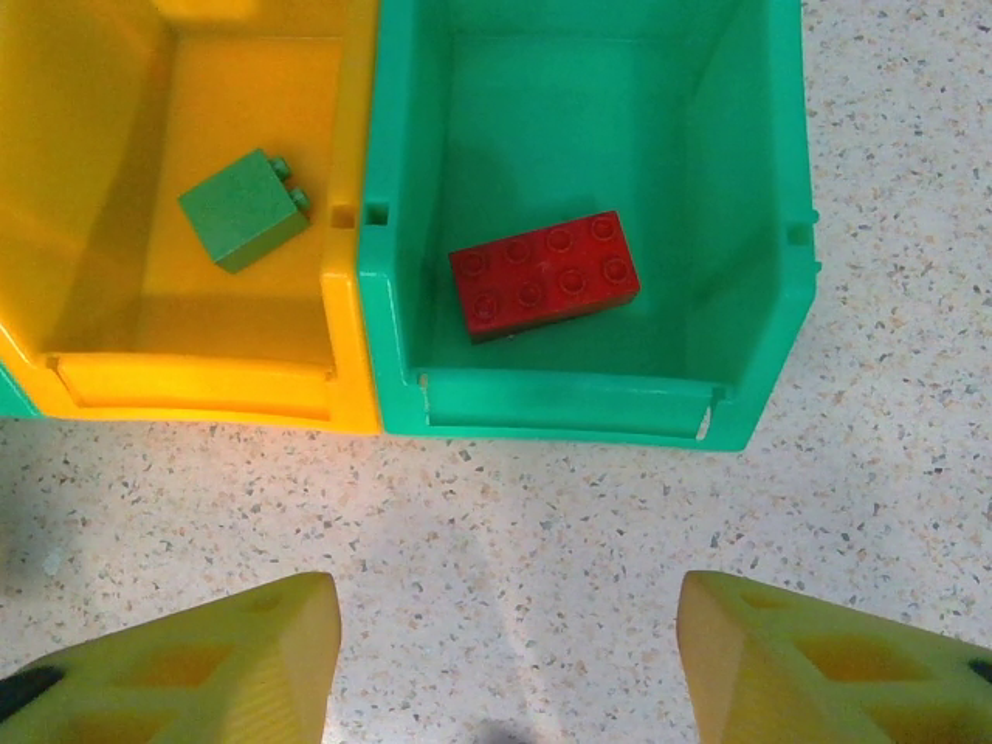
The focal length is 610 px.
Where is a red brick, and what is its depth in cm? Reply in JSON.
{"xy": [546, 275], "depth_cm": 21.8}
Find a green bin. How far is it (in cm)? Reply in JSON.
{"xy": [783, 186], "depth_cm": 16.2}
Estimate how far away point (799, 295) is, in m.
0.158
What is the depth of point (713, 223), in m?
0.211
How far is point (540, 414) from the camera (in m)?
0.198
